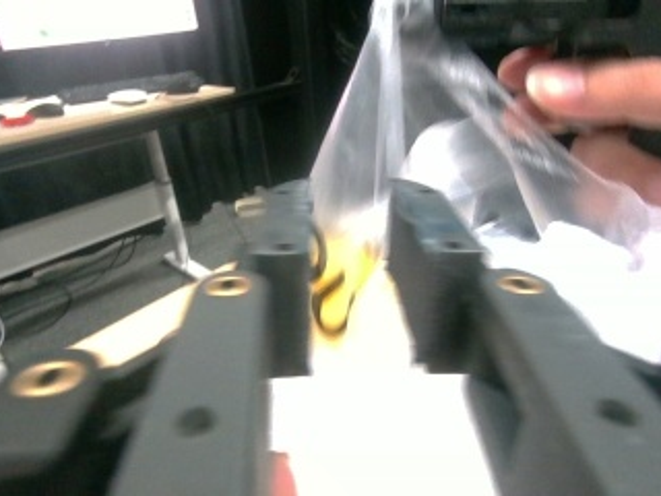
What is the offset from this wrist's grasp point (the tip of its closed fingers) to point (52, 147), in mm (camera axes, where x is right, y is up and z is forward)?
(-615, 216, 867)

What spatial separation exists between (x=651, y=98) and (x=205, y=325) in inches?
5.99

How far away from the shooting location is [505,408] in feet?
0.250

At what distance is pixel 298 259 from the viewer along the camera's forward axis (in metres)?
0.087

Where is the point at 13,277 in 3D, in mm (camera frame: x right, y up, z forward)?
(-1246, -118, 1739)

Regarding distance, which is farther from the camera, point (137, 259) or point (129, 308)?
point (137, 259)

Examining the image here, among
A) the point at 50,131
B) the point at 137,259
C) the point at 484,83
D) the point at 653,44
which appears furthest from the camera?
the point at 137,259

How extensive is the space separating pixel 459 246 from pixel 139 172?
83.57 inches

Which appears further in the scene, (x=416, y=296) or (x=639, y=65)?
(x=639, y=65)

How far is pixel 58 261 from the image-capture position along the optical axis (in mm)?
1916

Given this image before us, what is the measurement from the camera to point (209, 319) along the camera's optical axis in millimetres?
70

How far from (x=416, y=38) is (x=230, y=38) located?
1762mm

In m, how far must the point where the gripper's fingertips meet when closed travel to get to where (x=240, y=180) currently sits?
2.323

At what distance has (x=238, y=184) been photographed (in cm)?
234.8

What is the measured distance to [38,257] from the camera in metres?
1.513

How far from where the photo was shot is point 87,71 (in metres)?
1.570

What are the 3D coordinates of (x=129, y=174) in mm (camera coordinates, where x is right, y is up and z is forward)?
(-889, 324, 1968)

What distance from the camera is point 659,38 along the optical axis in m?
0.141

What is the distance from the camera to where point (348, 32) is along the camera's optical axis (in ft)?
4.746

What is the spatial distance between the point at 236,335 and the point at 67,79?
1841mm

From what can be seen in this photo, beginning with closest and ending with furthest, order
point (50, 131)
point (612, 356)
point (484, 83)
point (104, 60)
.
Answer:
point (612, 356)
point (484, 83)
point (50, 131)
point (104, 60)

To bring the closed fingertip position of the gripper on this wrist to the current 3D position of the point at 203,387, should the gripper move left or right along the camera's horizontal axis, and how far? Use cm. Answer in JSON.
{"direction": "left", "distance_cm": 2.0}

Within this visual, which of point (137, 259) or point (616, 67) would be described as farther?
point (137, 259)

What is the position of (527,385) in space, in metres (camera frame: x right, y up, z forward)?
(0.027, -0.019, 0.061)

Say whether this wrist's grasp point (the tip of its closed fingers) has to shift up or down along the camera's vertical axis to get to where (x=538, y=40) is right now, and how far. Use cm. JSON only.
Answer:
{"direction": "up", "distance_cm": 7.1}

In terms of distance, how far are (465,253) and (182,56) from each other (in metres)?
1.905

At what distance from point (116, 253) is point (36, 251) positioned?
0.538 metres
